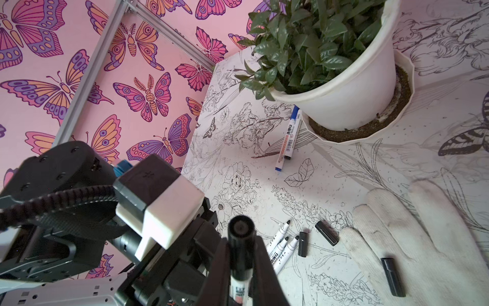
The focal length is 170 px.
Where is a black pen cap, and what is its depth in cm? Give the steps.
Location: (242, 233)
Edge pixels: (229, 247), (254, 247)
Size in the image = 254 - 229 = 25 px
Real size: about 1.1 cm
Distance = focal length * real size / size in the image = 170 * 1.1 / 25 = 7.5 cm
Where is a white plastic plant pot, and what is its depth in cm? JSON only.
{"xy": [403, 61], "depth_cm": 25.3}
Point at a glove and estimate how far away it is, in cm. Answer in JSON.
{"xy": [442, 268], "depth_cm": 18.1}
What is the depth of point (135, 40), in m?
0.650
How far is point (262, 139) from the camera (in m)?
0.436
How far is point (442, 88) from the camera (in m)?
0.225
